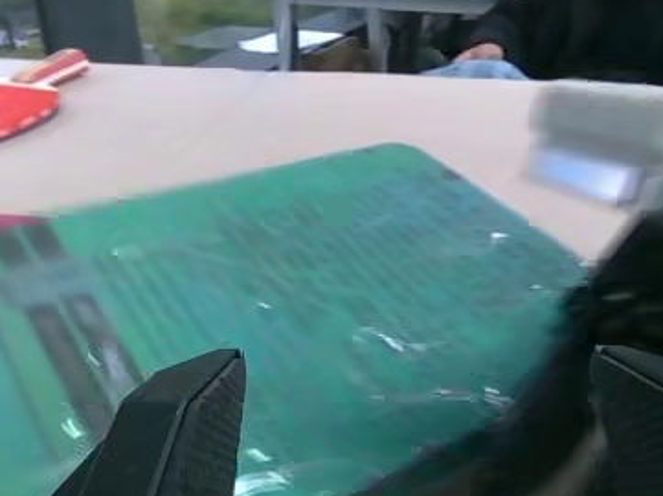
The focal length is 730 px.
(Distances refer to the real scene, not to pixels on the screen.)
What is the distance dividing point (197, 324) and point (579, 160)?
0.438ft

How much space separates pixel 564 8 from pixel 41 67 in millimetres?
717

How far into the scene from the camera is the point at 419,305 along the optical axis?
261 mm

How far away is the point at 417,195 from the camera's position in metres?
0.336

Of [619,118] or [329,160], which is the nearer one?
[619,118]

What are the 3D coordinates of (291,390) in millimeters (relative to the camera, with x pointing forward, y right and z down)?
(216, -12, 43)

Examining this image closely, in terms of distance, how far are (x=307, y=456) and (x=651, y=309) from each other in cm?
9.9

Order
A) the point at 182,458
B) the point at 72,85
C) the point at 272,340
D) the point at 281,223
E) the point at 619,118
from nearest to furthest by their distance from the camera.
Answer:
1. the point at 182,458
2. the point at 619,118
3. the point at 272,340
4. the point at 281,223
5. the point at 72,85

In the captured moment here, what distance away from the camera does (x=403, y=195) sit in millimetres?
336

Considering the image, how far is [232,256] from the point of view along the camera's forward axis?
28.8cm

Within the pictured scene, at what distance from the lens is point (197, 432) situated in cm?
7.6

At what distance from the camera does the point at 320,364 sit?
0.748ft

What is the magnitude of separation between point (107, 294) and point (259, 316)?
5.6 centimetres

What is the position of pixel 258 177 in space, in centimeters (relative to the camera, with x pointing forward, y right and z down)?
(35.1, -3.4, -3.3)

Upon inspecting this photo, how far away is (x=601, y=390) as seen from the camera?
4.00 inches

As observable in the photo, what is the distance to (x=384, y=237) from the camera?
30.4 cm

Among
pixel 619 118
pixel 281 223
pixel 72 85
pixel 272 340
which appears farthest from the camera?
pixel 72 85

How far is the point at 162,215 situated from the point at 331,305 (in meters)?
0.098

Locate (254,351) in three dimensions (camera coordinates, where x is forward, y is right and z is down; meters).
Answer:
(0.232, -0.025, 0.034)

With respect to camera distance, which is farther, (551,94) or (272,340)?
(272,340)

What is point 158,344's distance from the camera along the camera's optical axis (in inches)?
9.24

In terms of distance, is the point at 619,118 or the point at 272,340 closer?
the point at 619,118

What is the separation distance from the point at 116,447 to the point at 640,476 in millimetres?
61
